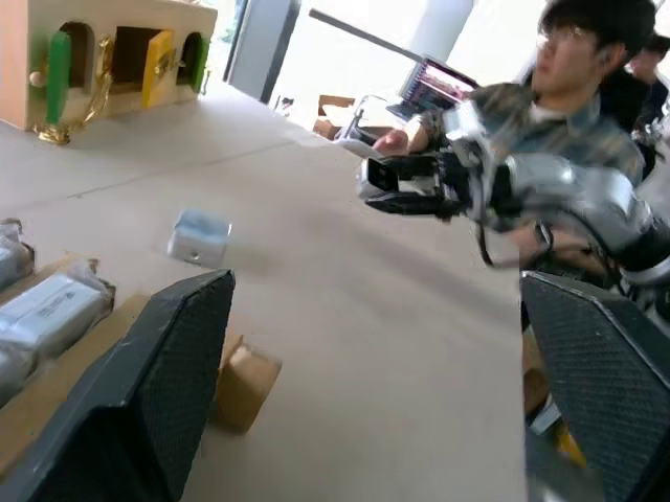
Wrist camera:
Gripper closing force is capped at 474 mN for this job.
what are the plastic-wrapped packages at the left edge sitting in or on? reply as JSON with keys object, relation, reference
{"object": "plastic-wrapped packages", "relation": "in", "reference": "cardboard box"}

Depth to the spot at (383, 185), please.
41.5 centimetres

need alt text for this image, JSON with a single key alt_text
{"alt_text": "View between two dark gripper fingers of a tabletop with a robot arm and a seated person in a plaid shirt in the background"}

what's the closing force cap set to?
The closing force cap is 474 mN.

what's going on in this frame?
A wrist or gripper camera looks across a light tabletop with a small house-like box with colored doors, wrapped packages in cardboard, and another robot arm in front of a man in a dark cap.

